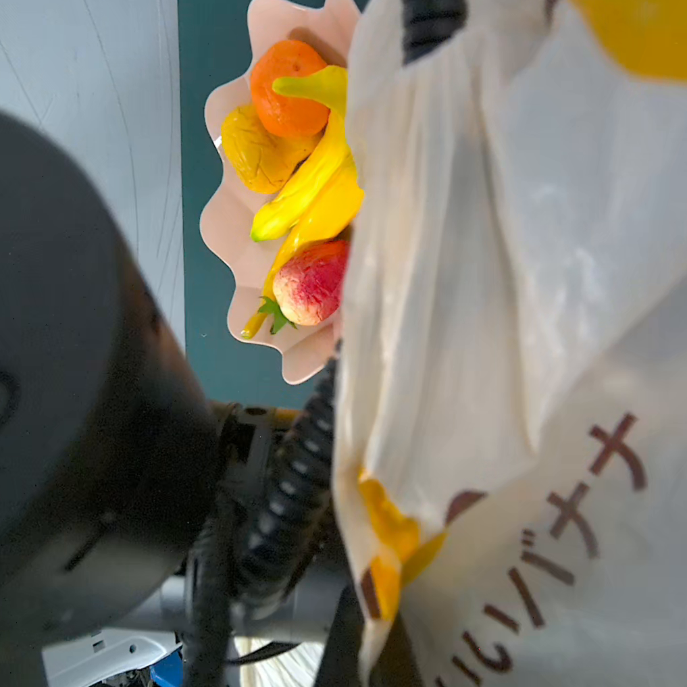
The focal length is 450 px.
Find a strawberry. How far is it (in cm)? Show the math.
Location: (315, 284)
Opposite edges: (301, 326), (315, 243)
Size in pixels = sqrt((315 - 301)^2 + (326 - 243)^2) = 84 px
Actual size: about 6.5 cm
Depth = focal length * actual size / size in pixels = 450 * 6.5 / 84 = 34.8 cm
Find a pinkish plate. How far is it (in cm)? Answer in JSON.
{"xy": [250, 271], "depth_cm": 43.7}
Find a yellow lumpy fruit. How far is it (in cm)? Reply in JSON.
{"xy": [257, 150], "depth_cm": 36.4}
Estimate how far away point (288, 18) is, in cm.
34.4
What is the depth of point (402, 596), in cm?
9.4
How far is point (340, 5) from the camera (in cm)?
31.6
